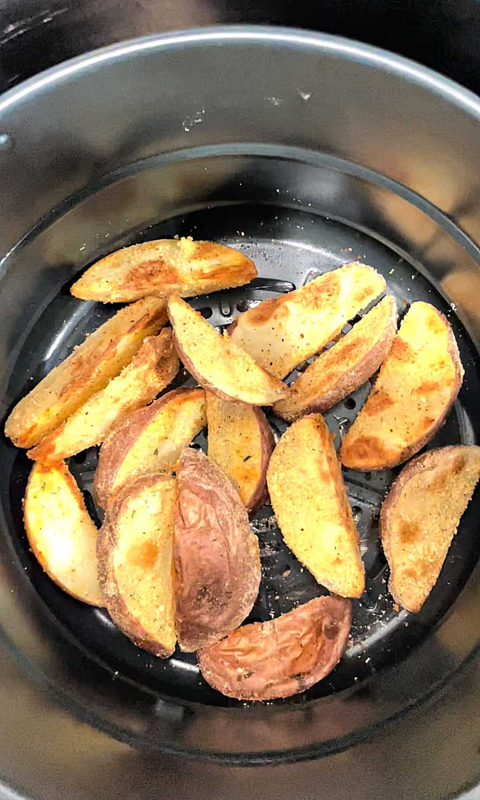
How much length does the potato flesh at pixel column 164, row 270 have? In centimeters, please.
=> ~8.1 centimeters.
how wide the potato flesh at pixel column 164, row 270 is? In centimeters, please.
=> ~2.5 centimeters.
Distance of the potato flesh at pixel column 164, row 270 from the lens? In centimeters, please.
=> ~37.1 centimeters.
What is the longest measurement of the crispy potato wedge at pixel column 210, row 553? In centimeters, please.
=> ~7.4 centimeters.
